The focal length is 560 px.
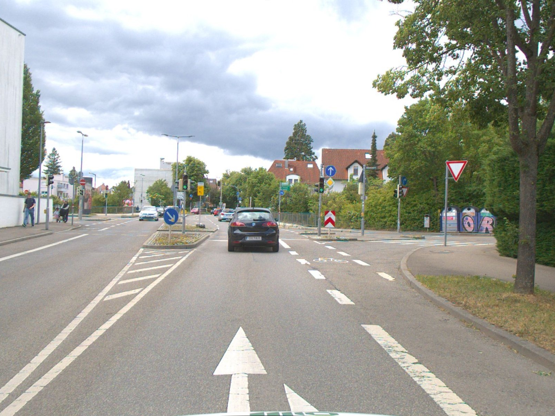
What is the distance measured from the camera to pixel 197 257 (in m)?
16.3

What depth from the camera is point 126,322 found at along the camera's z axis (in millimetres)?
7184

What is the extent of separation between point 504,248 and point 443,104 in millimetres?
8289

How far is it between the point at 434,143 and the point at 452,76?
28728 mm

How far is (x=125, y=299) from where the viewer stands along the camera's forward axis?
356 inches

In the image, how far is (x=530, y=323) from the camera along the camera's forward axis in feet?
22.6

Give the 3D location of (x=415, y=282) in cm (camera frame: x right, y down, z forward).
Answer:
(274, 141, 1124)

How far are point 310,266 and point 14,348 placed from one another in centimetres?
907

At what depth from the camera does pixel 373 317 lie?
773cm

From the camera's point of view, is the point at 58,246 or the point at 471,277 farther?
the point at 58,246

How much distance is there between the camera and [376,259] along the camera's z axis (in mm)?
16487

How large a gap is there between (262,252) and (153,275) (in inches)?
259

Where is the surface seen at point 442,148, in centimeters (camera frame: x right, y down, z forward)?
(1110, -380, 3788)

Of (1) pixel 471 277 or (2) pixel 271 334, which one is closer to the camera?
(2) pixel 271 334

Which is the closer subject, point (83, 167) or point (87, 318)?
point (87, 318)

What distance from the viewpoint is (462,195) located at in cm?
3780

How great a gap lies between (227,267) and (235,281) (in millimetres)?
2729

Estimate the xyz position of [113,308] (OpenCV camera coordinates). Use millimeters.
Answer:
(-2439, 1421, 8282)

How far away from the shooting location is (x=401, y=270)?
545 inches

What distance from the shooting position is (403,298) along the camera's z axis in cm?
945

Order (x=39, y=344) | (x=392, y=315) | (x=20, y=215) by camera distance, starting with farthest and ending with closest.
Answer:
1. (x=20, y=215)
2. (x=392, y=315)
3. (x=39, y=344)

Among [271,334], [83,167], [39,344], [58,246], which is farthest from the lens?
[83,167]

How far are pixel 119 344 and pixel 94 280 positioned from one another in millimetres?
5478
